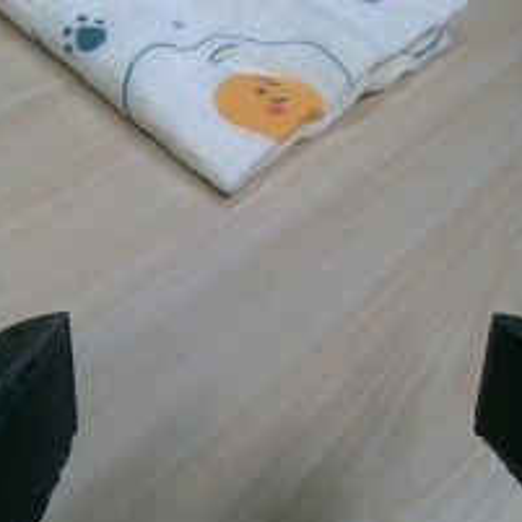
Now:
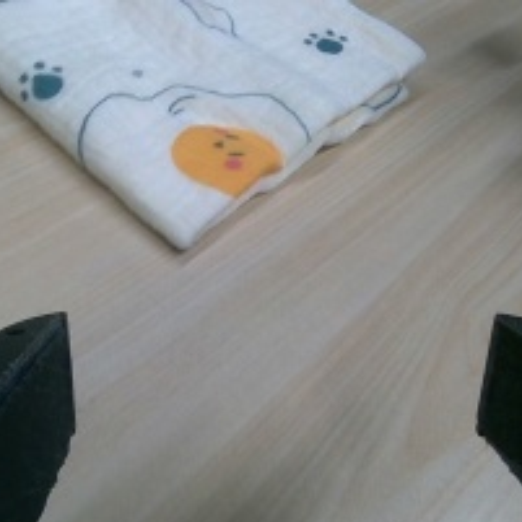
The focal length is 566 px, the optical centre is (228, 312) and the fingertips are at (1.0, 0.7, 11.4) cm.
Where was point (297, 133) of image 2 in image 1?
[339, 79]
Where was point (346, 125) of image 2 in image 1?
[387, 72]
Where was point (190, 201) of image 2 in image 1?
[234, 146]
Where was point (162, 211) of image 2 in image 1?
[206, 157]
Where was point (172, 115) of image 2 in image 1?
[214, 64]
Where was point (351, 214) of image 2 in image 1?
[395, 159]
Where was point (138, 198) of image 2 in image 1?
[183, 145]
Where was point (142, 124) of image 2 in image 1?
[184, 72]
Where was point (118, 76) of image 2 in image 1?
[159, 27]
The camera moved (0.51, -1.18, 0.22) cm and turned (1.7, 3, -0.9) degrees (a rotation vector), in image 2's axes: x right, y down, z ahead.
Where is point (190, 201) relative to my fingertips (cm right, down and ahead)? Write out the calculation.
In image 1: (234, 146)
Lens distortion: small
Corrected for the turn = (234, 146) rotated by (-1.7, -3, 0.9) degrees = (207, 164)
Parallax in y = 164 - 201 = -37 px
Pixels from centre = 164 - 312 = -148 px
Depth = (focal length * move down - pixels from centre * move ahead) / parallax = (566 * (-1.18) - (-148) * 0.22) / (-37) = (-667.88 - (-32.56)) / (-37) = -635.32 / (-37) = 17.2 cm
Right of the camera = (x - centre x) * depth / focal length = (190 - 228) * 17.2 / 566 = -1.2 cm
Down from the camera = (y - centre y) * depth / focal length = (201 - 312) * 17.2 / 566 = -3.4 cm
Offset = (right, down, depth) - fingertips = (-1.2, -3.4, 17.2) - (1.0, 0.7, 11.4) = (-2.2, -4.1, 5.8) cm
If I closed now, would that point be between the fingertips? no
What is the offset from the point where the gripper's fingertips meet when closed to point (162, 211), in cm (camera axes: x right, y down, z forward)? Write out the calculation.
In image 1: (206, 157)
Lens distortion: small
Corrected for the turn = (206, 157) rotated by (-1.7, -3, 0.9) degrees = (179, 174)
Parallax in y = 174 - 211 = -37 px
Pixels from centre = 174 - 312 = -138 px
Depth = (focal length * move down - pixels from centre * move ahead) / parallax = (566 * (-1.18) - (-138) * 0.22) / (-37) = (-667.88 - (-30.36)) / (-37) = -637.52 / (-37) = 17.2 cm
Right of the camera = (x - centre x) * depth / focal length = (162 - 228) * 17.2 / 566 = -2.0 cm
Down from the camera = (y - centre y) * depth / focal length = (211 - 312) * 17.2 / 566 = -3.1 cm
Offset = (right, down, depth) - fingertips = (-2.0, -3.1, 17.2) - (1.0, 0.7, 11.4) = (-3.0, -3.8, 5.8) cm
If I closed now, would that point be between the fingertips? no
